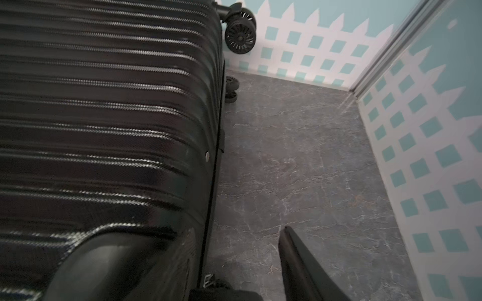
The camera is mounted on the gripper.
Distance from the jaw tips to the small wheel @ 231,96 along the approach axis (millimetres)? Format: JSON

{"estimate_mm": 384}

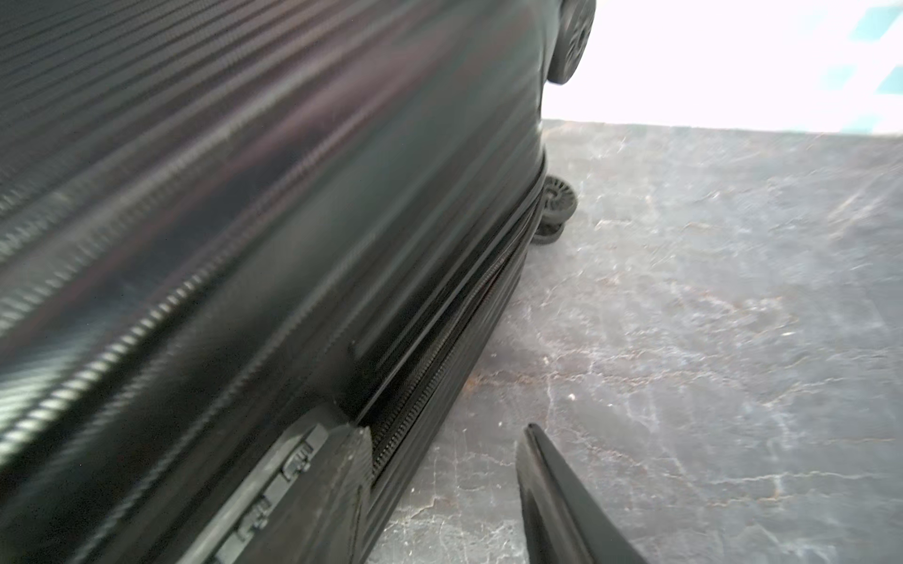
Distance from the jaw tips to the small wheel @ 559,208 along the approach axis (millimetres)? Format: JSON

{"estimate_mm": 255}

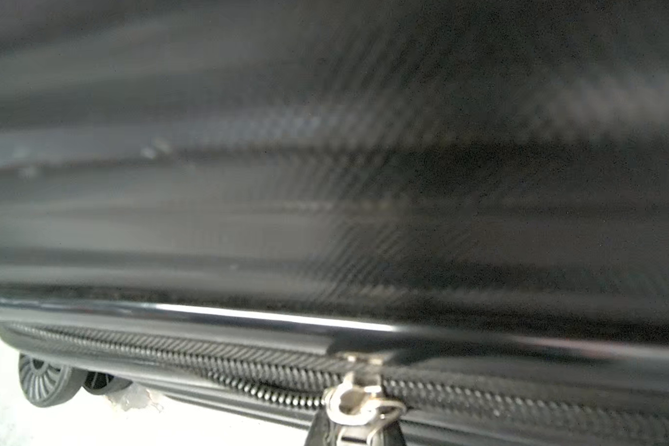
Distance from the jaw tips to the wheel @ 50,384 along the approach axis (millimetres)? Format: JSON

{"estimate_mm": 83}

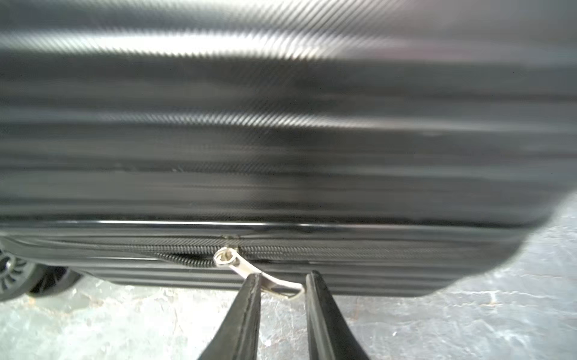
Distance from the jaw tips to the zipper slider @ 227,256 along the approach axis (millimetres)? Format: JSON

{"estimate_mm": 13}

